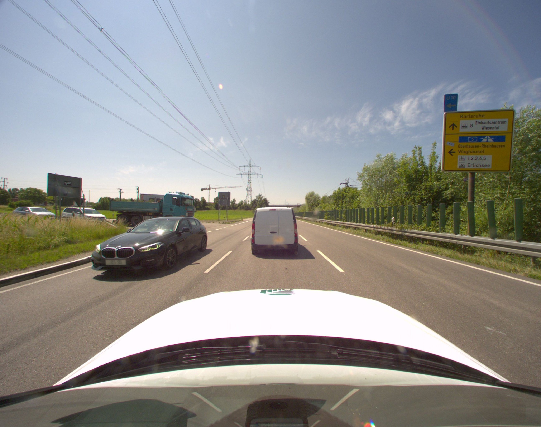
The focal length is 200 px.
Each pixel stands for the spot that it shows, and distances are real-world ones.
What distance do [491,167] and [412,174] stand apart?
5726 mm

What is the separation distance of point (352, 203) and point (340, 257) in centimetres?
2039

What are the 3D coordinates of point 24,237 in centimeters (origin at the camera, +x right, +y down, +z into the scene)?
(-904, 89, 734)

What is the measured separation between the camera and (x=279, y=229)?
7184 mm

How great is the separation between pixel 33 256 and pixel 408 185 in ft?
61.4

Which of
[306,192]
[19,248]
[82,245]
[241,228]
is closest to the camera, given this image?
[19,248]

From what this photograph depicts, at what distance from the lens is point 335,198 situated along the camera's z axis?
29.5 metres

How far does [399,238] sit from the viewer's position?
11.1 meters

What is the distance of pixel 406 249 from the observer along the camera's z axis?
832 centimetres

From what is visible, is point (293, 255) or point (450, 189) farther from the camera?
point (450, 189)

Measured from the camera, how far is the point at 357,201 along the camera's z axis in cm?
2163

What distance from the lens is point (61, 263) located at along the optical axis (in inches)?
233

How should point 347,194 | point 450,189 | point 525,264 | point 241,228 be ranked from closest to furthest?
point 525,264
point 450,189
point 241,228
point 347,194

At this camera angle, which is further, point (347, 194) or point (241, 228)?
point (347, 194)

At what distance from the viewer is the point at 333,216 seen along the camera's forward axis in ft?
77.6

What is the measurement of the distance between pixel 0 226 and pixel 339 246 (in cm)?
1383

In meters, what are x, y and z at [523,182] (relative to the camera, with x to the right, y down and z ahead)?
(11.88, -1.38, 9.63)

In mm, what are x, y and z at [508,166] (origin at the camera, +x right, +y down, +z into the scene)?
(11128, -2163, 9596)

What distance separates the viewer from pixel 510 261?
5.82 metres

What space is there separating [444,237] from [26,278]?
512 inches

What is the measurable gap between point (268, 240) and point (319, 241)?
14.4 feet

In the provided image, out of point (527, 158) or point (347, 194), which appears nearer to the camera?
point (527, 158)

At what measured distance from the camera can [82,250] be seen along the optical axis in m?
7.36
